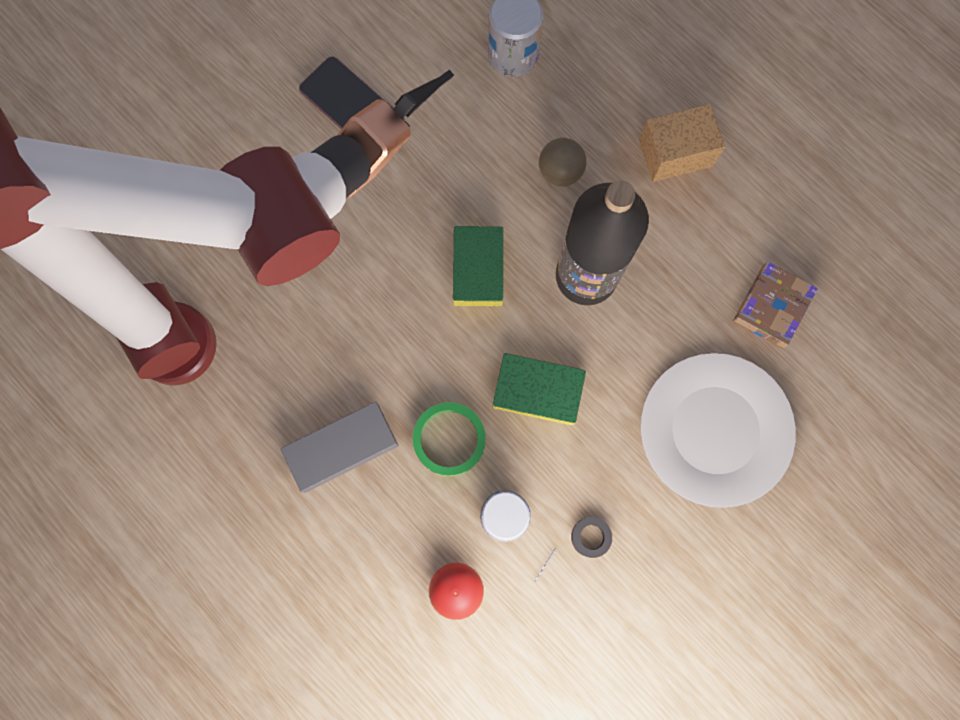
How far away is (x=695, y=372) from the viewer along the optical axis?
4.021ft

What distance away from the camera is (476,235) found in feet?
4.064

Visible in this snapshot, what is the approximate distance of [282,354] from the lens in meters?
1.242

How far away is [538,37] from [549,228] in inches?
10.25

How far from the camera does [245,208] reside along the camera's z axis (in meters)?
0.763

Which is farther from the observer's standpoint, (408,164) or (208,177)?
(408,164)

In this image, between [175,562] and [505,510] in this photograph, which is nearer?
[505,510]

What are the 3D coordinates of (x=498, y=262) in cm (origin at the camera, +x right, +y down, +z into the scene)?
(2.5, -13.3, 123.2)

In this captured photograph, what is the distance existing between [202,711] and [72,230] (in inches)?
26.22

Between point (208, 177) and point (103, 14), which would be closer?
point (208, 177)

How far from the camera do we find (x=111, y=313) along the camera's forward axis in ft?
3.155

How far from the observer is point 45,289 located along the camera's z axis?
125.9 cm

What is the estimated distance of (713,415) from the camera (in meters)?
1.222

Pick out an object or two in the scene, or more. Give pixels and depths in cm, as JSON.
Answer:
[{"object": "box", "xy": [775, 305], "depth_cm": 122.9}, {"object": "bottle", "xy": [600, 241], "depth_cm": 101.2}]

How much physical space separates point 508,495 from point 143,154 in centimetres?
72.0

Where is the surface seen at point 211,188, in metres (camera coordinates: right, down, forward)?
(-0.223, -0.142, 0.751)

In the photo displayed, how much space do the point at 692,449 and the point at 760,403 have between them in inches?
4.42

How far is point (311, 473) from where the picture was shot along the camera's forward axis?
117.5cm
